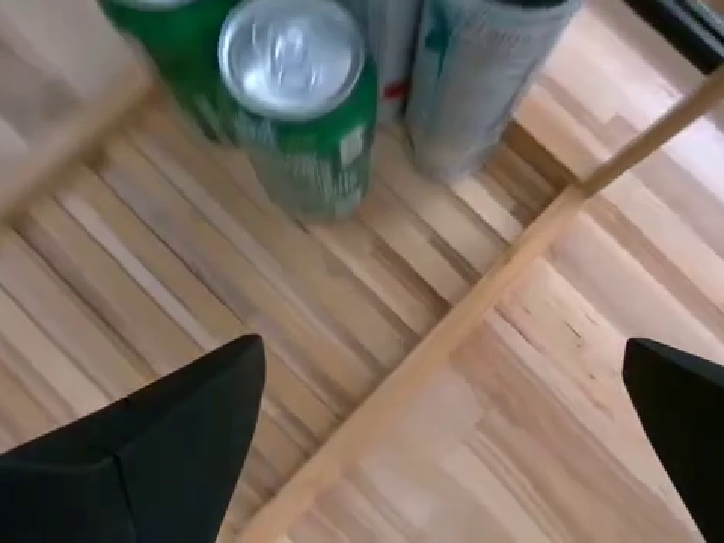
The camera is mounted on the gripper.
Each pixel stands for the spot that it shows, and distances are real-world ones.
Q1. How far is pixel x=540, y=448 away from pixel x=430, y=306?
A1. 0.106m

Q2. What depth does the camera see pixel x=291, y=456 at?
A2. 0.279m

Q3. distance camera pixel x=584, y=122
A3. 0.314m

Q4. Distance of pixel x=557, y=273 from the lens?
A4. 0.296m

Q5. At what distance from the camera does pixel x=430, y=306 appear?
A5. 0.293m

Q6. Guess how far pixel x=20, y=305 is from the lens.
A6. 0.295m

